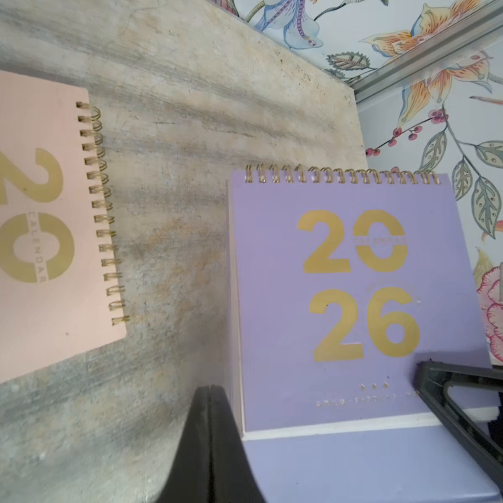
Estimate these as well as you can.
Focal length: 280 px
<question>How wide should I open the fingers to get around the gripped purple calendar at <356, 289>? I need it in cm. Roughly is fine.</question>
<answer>Roughly 14 centimetres.</answer>
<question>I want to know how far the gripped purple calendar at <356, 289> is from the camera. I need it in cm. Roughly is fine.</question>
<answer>It's 16 centimetres away.</answer>
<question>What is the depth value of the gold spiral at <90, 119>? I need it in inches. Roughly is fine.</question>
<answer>The depth is 7 inches.</answer>
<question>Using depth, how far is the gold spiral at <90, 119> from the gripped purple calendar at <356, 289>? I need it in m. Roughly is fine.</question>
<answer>About 0.19 metres.</answer>
